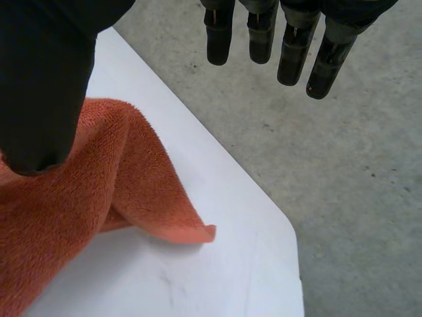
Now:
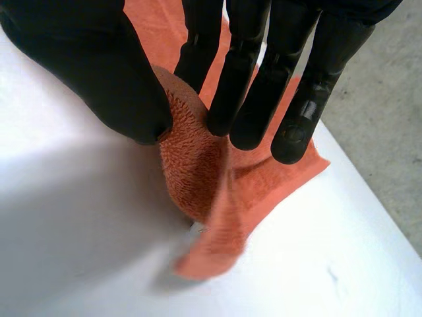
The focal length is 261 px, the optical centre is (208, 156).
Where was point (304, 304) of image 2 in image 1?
out of view
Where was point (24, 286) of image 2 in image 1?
out of view
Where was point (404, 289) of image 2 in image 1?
[259, 251]
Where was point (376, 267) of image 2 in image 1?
[228, 242]
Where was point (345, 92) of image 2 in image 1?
[195, 66]
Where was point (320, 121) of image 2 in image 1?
[177, 98]
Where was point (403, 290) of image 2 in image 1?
[258, 252]
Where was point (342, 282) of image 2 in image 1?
[179, 281]
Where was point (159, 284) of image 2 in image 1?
out of view
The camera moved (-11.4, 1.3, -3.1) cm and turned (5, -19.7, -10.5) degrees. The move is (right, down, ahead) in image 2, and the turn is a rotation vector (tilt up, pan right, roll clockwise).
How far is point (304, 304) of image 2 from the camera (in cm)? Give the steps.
In image 1: out of view, so can't triangulate
Estimated depth ≈ 23.1 cm
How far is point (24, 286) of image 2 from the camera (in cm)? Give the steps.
In image 1: out of view, so can't triangulate
Estimated depth ≈ 12.2 cm
